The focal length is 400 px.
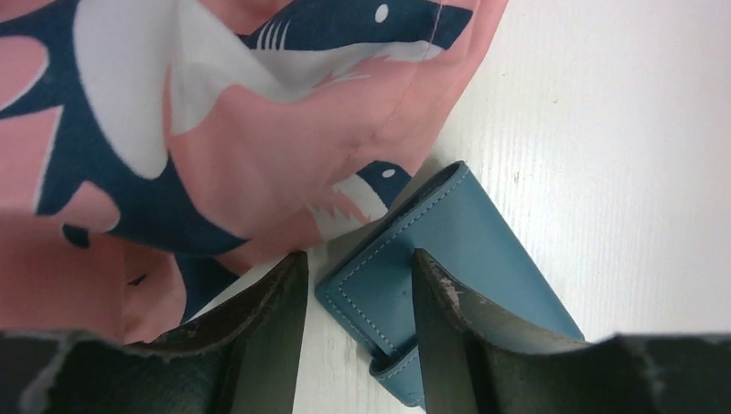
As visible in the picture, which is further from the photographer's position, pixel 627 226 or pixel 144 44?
pixel 627 226

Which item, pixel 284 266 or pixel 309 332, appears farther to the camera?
pixel 309 332

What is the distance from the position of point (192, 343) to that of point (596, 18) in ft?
0.68

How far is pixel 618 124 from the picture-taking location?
0.19m

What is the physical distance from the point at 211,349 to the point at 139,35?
2.50 inches

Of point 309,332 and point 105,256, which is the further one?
point 309,332

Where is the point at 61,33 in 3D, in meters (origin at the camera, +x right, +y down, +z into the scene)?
(-0.055, -0.031, 0.071)

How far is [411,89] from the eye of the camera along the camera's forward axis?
10.0 centimetres

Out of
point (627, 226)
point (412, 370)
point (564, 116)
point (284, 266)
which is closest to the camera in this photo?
point (284, 266)

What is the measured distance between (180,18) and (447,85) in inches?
2.66

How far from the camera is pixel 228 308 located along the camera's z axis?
0.09 m

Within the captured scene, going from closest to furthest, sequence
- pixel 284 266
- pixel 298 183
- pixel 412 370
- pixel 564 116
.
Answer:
pixel 298 183, pixel 284 266, pixel 412 370, pixel 564 116

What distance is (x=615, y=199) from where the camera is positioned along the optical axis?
0.646 feet

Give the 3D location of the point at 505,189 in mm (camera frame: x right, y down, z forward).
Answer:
(62, -8, 177)

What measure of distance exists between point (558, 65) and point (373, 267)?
0.12m

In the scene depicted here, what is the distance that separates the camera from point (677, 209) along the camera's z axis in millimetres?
211

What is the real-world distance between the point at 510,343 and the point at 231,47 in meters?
0.09

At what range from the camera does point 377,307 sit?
0.15 metres

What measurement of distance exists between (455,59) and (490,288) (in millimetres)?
93

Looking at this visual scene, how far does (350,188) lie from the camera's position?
125mm

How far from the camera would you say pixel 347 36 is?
0.10 metres

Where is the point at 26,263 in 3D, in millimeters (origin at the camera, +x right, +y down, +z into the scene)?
(-65, 11, 75)

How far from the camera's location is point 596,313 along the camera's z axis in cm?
20.3
